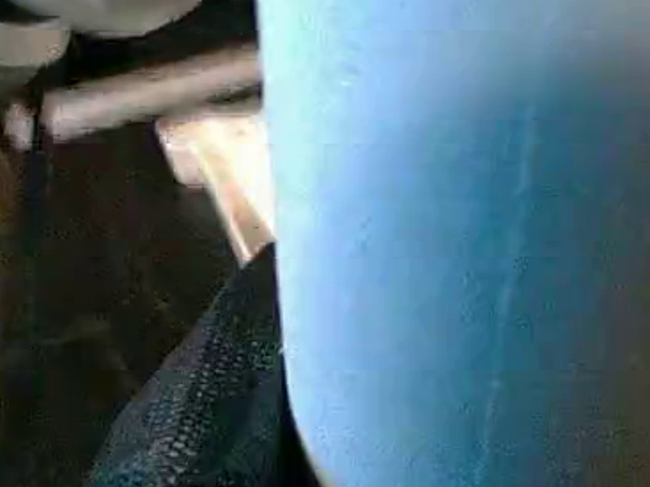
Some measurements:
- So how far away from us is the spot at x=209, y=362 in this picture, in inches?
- 3.0 in.
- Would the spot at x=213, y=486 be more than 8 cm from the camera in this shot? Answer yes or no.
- No.
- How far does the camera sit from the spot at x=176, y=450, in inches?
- 2.7 in.
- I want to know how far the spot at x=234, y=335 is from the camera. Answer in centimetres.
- 8.1 cm.
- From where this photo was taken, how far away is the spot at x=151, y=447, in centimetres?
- 6.9 cm.
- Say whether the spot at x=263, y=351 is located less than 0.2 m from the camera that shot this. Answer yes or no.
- Yes.
